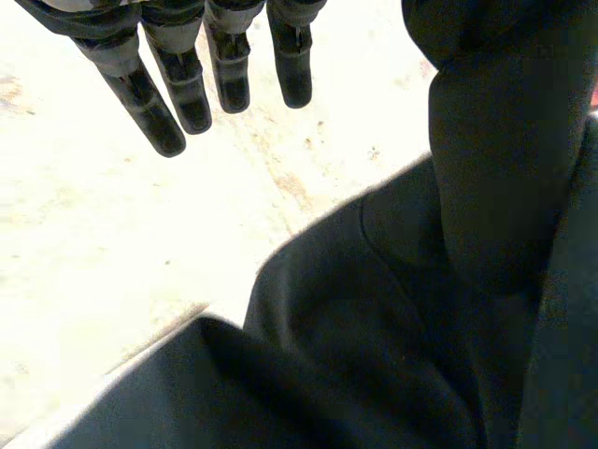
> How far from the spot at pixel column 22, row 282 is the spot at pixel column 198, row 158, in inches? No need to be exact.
12 in.
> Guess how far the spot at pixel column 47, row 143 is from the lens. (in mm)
495 mm.
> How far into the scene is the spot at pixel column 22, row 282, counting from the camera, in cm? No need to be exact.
51 cm.
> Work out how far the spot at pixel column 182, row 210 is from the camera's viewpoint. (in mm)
571 mm.
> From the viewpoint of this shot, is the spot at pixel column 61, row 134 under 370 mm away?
Nope.
